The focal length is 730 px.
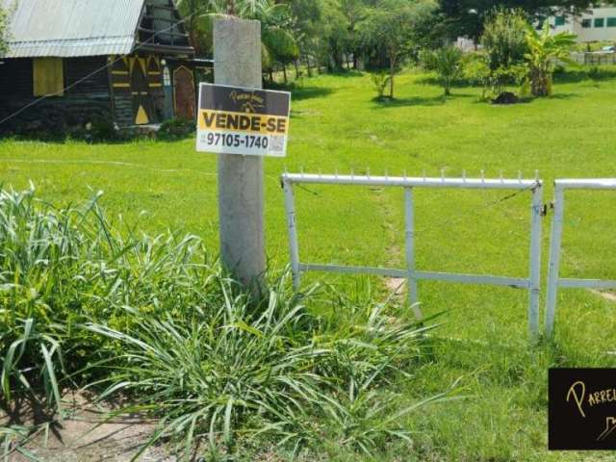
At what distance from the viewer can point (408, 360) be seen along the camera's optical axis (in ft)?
14.2

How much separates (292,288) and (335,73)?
49.3 m

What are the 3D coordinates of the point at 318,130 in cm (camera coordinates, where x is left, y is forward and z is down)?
(-31, 2250, -311)

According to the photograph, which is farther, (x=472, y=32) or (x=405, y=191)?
(x=472, y=32)

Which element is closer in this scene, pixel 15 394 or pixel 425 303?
pixel 15 394

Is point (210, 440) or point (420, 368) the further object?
point (420, 368)

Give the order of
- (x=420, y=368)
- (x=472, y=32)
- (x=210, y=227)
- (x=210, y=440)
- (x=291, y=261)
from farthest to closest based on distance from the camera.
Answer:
(x=472, y=32) > (x=210, y=227) > (x=291, y=261) > (x=420, y=368) > (x=210, y=440)

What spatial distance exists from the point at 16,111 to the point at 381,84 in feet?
52.0

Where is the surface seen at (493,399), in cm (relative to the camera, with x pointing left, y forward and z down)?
(-98, 383, 89)

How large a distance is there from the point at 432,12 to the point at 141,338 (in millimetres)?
42429

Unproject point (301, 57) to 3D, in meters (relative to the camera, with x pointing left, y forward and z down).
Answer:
(0.44, 50.72, -12.11)

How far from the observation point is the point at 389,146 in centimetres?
1880

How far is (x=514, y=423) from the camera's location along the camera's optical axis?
369 cm

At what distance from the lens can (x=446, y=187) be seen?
15.2 ft

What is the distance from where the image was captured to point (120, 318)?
163 inches

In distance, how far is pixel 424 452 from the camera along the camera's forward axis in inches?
134

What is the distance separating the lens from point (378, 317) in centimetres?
459

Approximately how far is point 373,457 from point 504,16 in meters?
34.1

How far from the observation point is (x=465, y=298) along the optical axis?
6199 mm

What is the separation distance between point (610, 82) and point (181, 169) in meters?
26.0

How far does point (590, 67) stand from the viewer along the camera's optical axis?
3762cm

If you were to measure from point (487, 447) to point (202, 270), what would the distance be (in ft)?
7.40

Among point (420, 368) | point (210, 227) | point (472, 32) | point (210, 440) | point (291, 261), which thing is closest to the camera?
point (210, 440)
